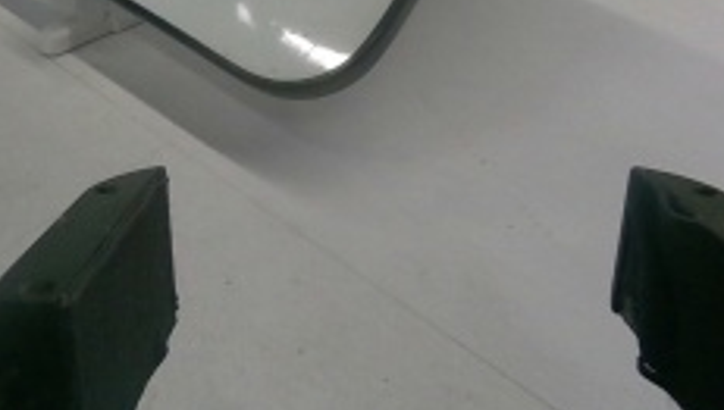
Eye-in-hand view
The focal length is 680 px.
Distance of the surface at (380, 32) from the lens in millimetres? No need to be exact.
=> 196
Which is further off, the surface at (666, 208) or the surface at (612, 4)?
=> surface at (612, 4)
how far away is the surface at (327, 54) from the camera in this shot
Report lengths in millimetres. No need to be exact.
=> 199
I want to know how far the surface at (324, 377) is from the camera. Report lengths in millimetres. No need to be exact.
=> 175
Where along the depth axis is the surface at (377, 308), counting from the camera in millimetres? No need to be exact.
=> 192
